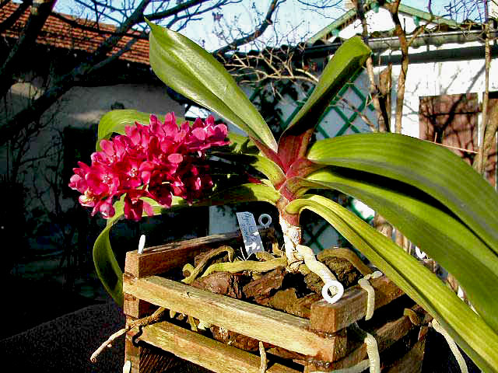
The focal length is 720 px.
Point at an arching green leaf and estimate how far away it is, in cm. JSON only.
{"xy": [218, 198], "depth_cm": 67.5}
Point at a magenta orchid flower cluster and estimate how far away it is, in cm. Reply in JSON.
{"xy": [149, 165], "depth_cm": 58.2}
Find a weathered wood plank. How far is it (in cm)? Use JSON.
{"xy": [236, 317], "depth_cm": 59.0}
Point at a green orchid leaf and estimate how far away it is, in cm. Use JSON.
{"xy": [322, 99], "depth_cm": 55.7}
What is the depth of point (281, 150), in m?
0.63
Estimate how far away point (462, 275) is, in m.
0.48
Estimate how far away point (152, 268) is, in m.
0.69
